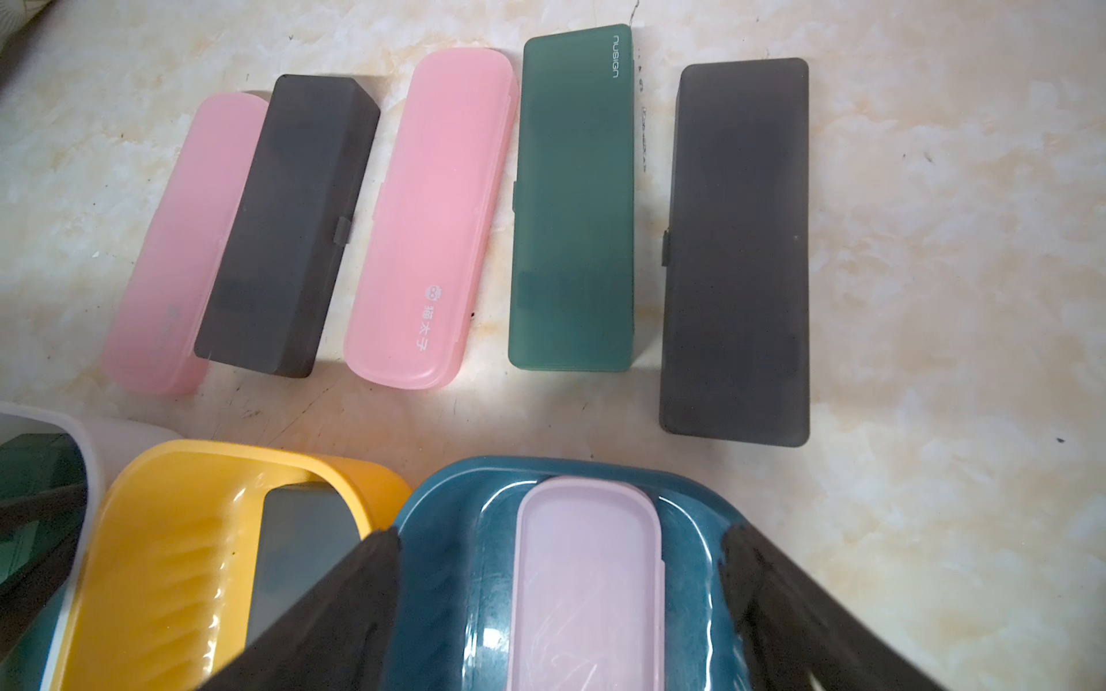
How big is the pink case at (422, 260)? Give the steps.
Actual span ≈ 22.5 cm
Endpoints: (395, 387), (469, 48)
Span in pixels = √((469 − 395)² + (387 − 48)²) = 347 px
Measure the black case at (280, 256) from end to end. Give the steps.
Actual span ≈ 20.3 cm
Endpoints: (250, 369), (330, 77)
Span in pixels = √((330 − 250)² + (369 − 77)²) = 303 px
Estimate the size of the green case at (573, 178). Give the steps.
Actual span ≈ 20.4 cm
Endpoints: (570, 370), (577, 31)
Span in pixels = √((577 − 570)² + (370 − 31)²) = 339 px
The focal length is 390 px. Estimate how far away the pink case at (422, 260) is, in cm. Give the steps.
Depth = focal length × actual span / span in pixels = 390 × 22.5 / 347 = 25.3 cm
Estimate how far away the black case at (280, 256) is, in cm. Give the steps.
Depth = focal length × actual span / span in pixels = 390 × 20.3 / 303 = 26.1 cm
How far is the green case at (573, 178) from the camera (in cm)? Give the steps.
Depth = focal length × actual span / span in pixels = 390 × 20.4 / 339 = 23.5 cm
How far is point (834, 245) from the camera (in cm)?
22.3
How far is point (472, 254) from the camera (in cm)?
24.5
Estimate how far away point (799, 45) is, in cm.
24.8
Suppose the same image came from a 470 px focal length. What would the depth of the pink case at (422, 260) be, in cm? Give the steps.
Depth = focal length × actual span / span in pixels = 470 × 22.5 / 347 = 30.5 cm
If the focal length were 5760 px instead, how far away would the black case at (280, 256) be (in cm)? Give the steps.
Depth = focal length × actual span / span in pixels = 5760 × 20.3 / 303 = 385.9 cm
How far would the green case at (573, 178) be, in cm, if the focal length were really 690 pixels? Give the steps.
Depth = focal length × actual span / span in pixels = 690 × 20.4 / 339 = 41.5 cm
